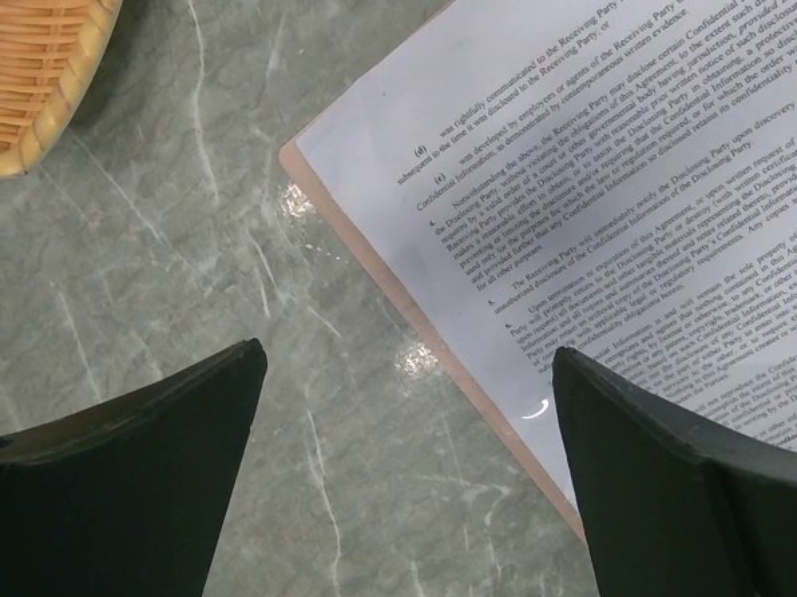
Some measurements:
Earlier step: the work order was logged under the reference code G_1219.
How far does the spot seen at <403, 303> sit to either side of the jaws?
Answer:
Left 0.5 cm.
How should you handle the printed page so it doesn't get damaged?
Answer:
Grip it gently by its edge and keep it flat so the paper doesn't crease or tear.
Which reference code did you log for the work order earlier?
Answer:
The work order was logged under reference code G_1219.
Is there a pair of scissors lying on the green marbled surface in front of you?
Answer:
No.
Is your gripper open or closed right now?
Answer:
It's open.
